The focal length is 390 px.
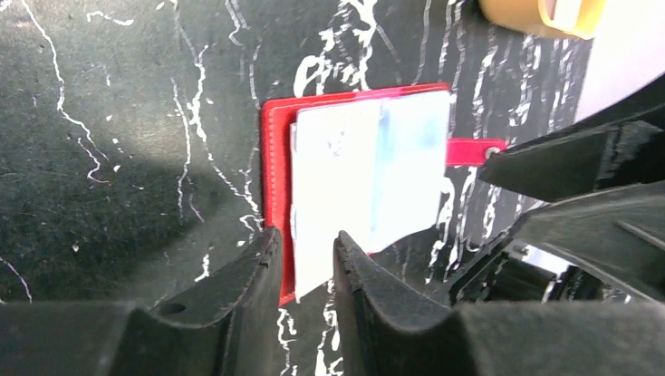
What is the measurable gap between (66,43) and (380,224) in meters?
0.19

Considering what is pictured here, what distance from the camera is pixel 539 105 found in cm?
44.5

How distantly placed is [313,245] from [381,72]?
0.336 feet

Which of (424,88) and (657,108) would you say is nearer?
(657,108)

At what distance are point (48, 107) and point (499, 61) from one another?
32.6cm

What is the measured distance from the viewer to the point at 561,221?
0.15m

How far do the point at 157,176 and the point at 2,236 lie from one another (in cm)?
4.8

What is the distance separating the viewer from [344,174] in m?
0.20

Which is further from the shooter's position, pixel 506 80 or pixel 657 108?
pixel 506 80

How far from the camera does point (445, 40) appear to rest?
0.854 feet

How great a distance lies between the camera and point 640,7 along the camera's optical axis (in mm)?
522

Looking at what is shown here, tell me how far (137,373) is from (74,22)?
0.11 m

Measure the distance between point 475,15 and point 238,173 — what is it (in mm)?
216

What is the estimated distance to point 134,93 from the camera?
125 millimetres

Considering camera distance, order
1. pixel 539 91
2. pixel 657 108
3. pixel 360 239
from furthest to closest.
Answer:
pixel 539 91
pixel 360 239
pixel 657 108

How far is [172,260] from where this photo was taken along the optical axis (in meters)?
0.15

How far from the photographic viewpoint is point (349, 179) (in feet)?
0.69

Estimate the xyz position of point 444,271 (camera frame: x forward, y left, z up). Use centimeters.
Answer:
(36.7, -10.3, -7.7)

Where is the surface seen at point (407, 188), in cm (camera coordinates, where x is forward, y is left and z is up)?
(25.5, -4.8, -0.1)

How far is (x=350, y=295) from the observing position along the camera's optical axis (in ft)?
0.30

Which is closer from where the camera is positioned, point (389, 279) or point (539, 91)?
point (389, 279)

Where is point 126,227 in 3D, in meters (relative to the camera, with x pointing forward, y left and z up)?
(0.135, 0.073, -0.014)

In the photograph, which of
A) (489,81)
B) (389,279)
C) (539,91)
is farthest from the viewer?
(539,91)
